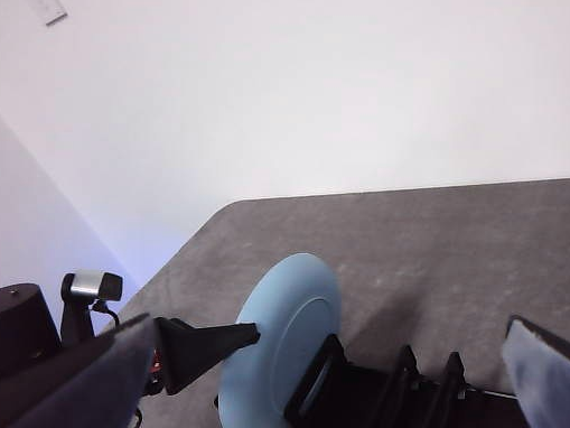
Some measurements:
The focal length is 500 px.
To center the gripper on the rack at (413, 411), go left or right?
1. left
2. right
2
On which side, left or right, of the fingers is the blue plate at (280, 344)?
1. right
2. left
2
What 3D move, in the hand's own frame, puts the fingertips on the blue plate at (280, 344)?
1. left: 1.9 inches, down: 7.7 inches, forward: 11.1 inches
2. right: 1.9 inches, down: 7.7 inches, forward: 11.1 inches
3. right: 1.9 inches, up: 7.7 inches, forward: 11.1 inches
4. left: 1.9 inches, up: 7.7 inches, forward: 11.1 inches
1
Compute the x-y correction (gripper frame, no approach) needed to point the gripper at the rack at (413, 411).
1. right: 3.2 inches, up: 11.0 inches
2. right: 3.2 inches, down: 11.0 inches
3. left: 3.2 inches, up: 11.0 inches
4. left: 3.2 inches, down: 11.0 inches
2
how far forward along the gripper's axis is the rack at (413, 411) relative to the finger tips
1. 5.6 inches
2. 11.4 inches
2
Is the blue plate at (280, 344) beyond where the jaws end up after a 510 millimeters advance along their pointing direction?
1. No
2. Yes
1
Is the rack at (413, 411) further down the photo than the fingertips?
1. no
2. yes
2
